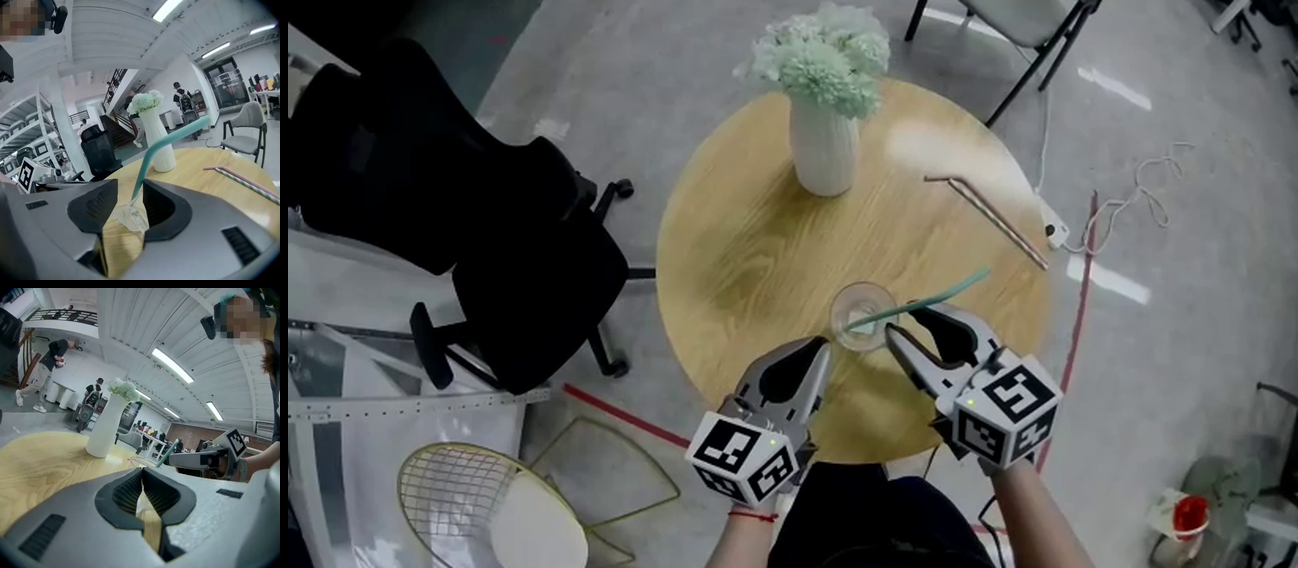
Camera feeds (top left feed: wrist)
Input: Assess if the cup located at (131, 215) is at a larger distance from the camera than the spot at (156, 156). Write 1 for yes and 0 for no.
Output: 0
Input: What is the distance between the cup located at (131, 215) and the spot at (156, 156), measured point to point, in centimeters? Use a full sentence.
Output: The estimated distance from the spot at (156, 156) to the cup located at (131, 215) is 20.2 cm.
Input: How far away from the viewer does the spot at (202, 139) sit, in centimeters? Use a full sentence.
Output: In this image, the depth of the spot at (202, 139) is roughly 214.3 cm.
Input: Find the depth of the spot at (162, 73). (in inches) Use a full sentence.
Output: From the lens, the spot at (162, 73) is about 120.3 in away.
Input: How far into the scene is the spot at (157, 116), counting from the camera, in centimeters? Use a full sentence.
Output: The range from the camera to the spot at (157, 116) is 28.7 cm.
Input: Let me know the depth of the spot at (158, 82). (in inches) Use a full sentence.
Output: The spot at (158, 82) has a depth from the camera of 133.9 in.
